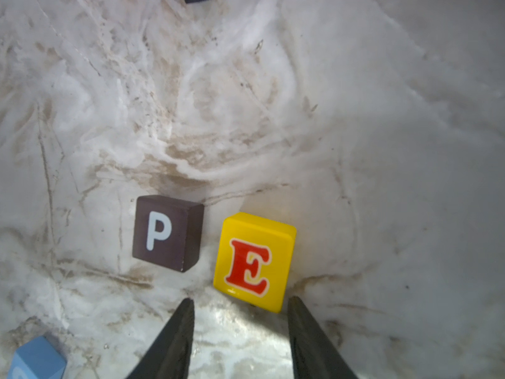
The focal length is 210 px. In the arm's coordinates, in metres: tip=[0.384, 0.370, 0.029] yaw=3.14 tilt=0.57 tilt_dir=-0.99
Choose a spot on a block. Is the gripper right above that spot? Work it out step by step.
Block: at (257, 240)
Spot straight below the gripper: (249, 299)
Offset right in the picture: about 0.010 m
Offset up in the picture: about 0.032 m
Picture right, in the arm's axes = (cos(yaw), sin(yaw)) = (cos(3.14), sin(3.14)) = (-1.000, 0.002)
Picture up, in the arm's axes = (-sin(yaw), cos(yaw)) = (-0.002, -1.000)
Move = offset right * picture right + offset up * picture up = 0.010 * (-1.000, 0.002) + 0.032 * (-0.002, -1.000) = (-0.010, -0.032) m
Target = tip + move = (0.384, 0.370) + (-0.010, -0.032) = (0.374, 0.338) m
Length of the move = sqrt((-0.010)^2 + (-0.032)^2) = 0.034 m
Lined up (within 0.02 m)? 0.034 >= 0.02, so no
